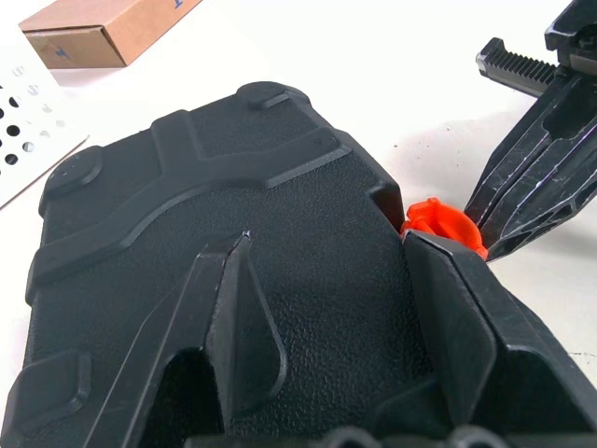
Operator: Can you see whether the spot at pixel (5, 129) or the spot at pixel (349, 398) is farther from the camera?
Robot: The spot at pixel (5, 129).
Operator: Please report the distance between the lens and the spot at pixel (57, 214). Give it in inches. Roughly is fine.
Robot: 6 in.
Operator: what is distance between the spot at pixel (256, 165) and the spot at pixel (379, 294)
Give it in inches. Roughly is fine.
Robot: 3 in.
Operator: Which is the more distant of the spot at pixel (345, 265) and the spot at pixel (256, 165)?
Robot: The spot at pixel (256, 165).
